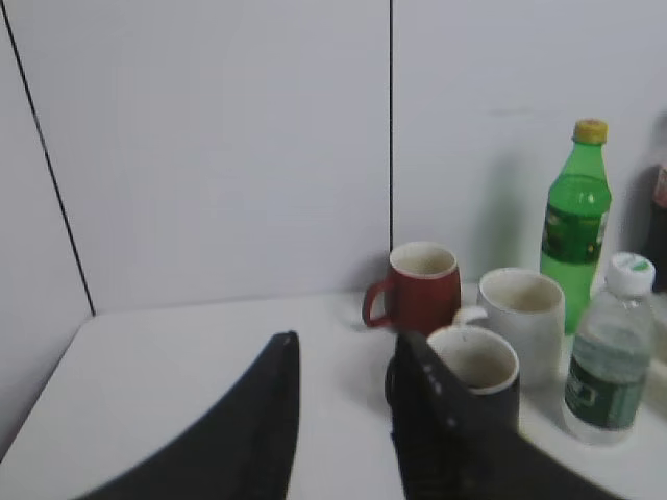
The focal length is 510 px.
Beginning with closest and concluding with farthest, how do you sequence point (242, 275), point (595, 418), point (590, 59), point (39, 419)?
point (595, 418), point (39, 419), point (590, 59), point (242, 275)

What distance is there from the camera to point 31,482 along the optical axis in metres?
0.444

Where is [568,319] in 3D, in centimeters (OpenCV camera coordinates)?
(26.4, 9.7, 58.1)

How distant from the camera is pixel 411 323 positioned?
591 millimetres

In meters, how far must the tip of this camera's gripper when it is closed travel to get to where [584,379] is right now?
0.393

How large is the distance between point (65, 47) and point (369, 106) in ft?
1.068

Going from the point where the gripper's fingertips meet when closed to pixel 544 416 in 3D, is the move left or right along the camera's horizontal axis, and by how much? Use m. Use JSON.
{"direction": "right", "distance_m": 0.197}

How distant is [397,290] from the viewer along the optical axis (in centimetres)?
58.7

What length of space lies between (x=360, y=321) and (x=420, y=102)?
27.2 cm

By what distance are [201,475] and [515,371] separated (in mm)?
406

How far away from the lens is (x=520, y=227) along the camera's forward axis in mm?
673

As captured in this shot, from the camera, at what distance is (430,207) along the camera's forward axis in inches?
25.63

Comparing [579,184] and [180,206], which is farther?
[180,206]

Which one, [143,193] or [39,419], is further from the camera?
[143,193]

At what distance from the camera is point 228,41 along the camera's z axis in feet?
1.785

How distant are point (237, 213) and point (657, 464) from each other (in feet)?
1.606

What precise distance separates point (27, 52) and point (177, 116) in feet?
0.515

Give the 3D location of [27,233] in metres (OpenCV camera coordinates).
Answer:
(-0.323, 0.001, 0.546)

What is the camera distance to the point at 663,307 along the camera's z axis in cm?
63.0

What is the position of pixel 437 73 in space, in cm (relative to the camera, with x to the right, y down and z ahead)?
(11.6, -17.9, 57.7)

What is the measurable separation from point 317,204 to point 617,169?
14.86 inches

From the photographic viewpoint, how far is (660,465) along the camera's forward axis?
43.3 centimetres

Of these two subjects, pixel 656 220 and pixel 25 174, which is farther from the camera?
pixel 656 220

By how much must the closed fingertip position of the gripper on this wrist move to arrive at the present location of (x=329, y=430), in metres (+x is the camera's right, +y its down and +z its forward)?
(-0.006, 0.151, 0.364)

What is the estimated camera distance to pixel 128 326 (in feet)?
2.105

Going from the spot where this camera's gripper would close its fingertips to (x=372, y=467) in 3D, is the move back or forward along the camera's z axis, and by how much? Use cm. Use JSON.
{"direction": "forward", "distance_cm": 32.6}

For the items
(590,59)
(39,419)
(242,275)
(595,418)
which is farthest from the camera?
(242,275)
